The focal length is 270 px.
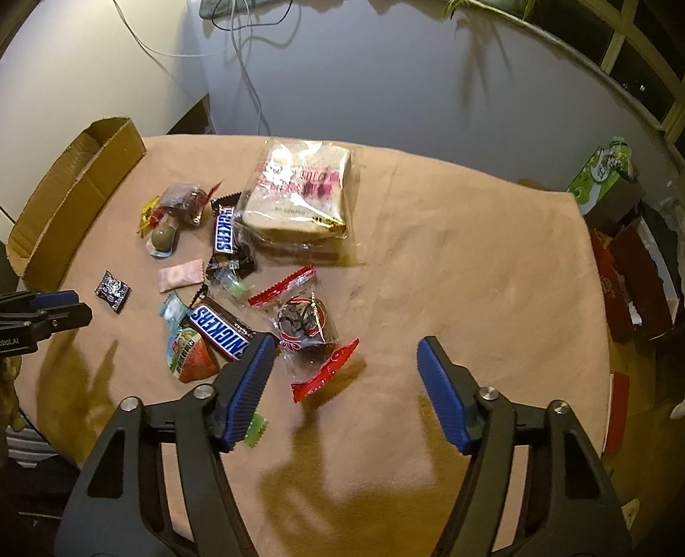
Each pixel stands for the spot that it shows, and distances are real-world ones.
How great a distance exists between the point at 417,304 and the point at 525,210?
177 mm

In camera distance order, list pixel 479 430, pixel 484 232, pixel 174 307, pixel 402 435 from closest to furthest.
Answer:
1. pixel 479 430
2. pixel 402 435
3. pixel 174 307
4. pixel 484 232

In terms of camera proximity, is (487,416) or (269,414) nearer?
(487,416)

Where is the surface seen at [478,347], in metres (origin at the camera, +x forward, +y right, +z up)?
(0.183, 0.103, -0.053)

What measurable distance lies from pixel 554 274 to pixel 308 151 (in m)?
0.27

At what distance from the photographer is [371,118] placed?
1.943 ft

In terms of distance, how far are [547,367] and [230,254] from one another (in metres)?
0.28

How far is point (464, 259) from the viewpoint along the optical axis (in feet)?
0.71

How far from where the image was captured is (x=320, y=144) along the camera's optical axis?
229 mm

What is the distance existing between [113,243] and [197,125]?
646mm

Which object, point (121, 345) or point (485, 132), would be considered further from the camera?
point (485, 132)

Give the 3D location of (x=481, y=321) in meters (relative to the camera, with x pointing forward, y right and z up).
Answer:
(0.192, 0.110, -0.034)

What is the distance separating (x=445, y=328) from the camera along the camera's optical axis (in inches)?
7.47

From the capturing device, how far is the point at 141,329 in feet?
0.61

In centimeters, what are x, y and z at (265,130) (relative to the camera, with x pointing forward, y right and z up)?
(70.0, -23.2, 44.4)

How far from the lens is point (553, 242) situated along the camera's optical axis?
22.2 centimetres

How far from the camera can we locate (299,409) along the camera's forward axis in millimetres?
168

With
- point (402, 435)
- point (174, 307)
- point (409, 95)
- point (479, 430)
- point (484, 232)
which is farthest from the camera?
point (409, 95)

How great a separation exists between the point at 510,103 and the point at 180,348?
72.2cm

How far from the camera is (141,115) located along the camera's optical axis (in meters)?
0.40

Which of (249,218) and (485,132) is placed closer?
(249,218)

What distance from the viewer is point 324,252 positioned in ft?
0.72

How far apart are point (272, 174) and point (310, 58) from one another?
0.50 metres
